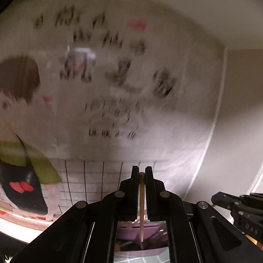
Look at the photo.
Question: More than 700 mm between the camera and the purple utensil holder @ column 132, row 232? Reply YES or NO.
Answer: NO.

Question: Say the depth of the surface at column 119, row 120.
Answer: Roughly 233 mm.

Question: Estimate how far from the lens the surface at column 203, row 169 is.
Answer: Roughly 343 mm.

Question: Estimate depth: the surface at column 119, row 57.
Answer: Roughly 194 mm.

